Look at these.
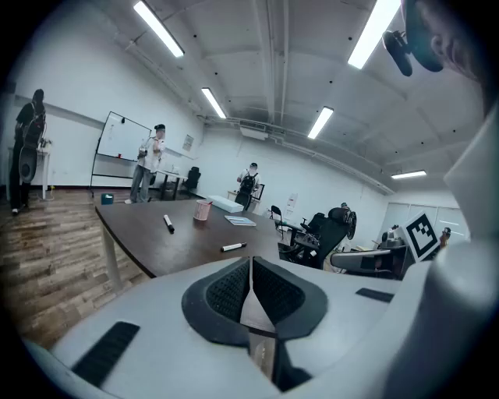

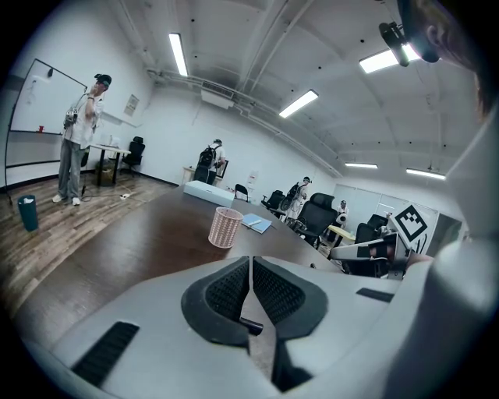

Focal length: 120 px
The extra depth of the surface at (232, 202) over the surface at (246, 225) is 36 cm.
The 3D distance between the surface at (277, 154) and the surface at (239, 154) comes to 145 cm.
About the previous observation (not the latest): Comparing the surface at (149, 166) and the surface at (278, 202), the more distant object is the surface at (278, 202).
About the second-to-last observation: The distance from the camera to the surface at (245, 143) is 447 cm.
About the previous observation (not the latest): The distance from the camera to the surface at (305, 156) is 405 cm.
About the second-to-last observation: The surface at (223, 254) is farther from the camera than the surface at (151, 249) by 13 cm.
